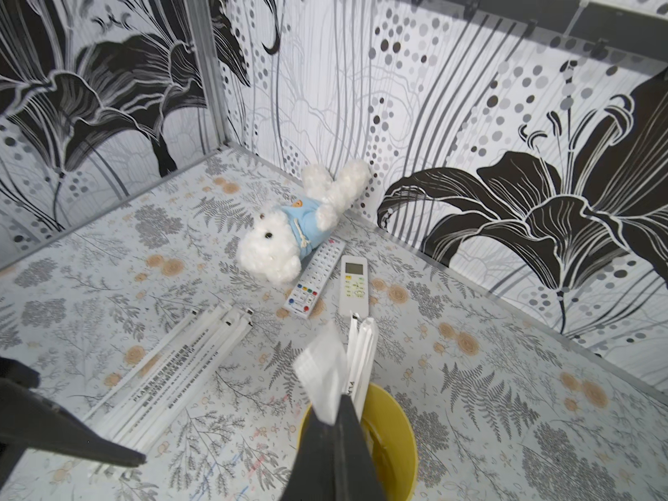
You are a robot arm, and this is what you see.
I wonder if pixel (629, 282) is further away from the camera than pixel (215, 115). Nope
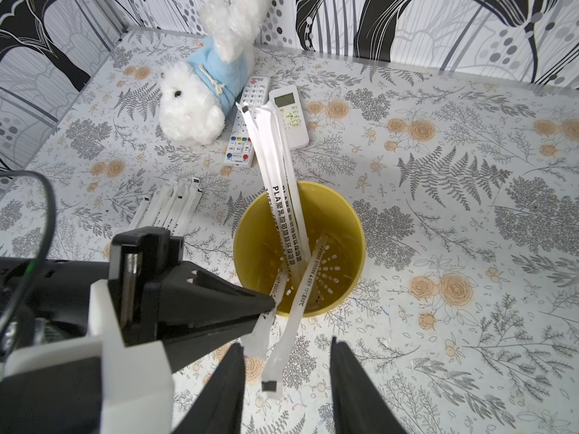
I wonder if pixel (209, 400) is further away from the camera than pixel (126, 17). Nope
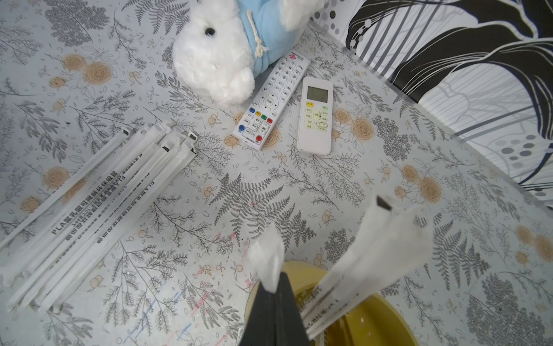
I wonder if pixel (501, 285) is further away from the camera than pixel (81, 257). Yep
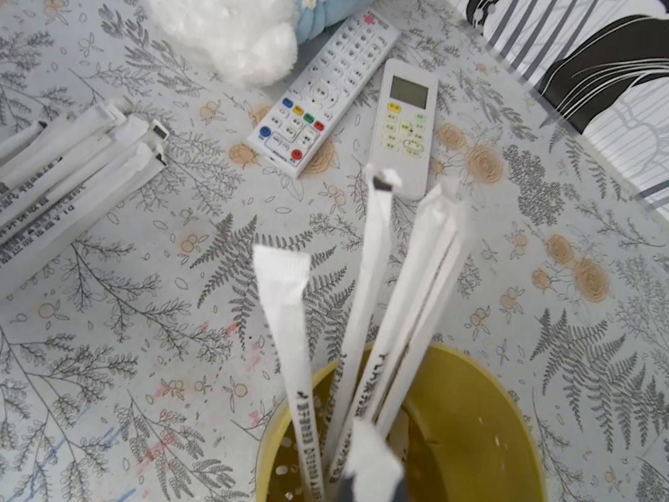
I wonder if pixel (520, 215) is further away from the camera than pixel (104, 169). Yep
